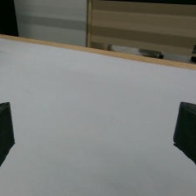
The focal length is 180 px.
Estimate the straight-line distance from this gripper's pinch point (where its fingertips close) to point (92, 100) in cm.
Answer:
16.5

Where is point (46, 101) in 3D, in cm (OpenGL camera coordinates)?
(-7.8, -0.6, -26.5)

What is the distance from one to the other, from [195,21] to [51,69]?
1.219 meters

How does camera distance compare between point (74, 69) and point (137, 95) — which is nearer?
point (137, 95)

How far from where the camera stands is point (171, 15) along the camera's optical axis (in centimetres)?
125.6

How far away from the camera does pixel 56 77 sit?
0.335 meters

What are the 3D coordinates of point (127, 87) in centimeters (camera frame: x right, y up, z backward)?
(5.1, 1.9, -31.9)

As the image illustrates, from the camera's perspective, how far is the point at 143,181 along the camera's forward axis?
0.559 feet

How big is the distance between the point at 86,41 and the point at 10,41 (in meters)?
1.082

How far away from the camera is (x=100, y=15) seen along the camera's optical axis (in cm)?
140.6

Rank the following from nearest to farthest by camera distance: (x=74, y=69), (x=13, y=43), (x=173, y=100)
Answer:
(x=173, y=100) < (x=74, y=69) < (x=13, y=43)

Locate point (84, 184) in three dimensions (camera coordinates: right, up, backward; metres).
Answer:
(-0.013, -0.079, -0.162)

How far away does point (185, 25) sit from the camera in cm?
126.7

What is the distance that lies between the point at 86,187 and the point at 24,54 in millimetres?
369

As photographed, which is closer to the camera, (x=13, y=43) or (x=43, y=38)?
(x=13, y=43)

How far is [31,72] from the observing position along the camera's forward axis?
1.130 feet

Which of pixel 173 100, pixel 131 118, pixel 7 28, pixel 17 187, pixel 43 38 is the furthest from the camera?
pixel 43 38

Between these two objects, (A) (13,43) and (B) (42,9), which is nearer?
(A) (13,43)

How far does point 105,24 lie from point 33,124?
1369mm

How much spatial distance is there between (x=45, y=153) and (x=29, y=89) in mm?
141

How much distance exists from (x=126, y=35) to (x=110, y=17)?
0.188 meters

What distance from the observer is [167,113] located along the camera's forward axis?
0.261 meters

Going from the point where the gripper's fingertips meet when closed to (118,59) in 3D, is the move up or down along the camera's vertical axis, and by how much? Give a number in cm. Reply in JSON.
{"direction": "up", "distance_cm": 10.0}

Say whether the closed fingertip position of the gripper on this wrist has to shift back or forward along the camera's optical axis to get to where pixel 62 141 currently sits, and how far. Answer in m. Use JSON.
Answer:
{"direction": "forward", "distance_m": 0.089}

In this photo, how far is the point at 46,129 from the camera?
0.710 ft

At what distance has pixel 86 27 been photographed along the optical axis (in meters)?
1.464

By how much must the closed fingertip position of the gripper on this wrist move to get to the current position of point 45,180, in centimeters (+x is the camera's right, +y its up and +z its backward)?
(-4.5, -6.9, -4.8)
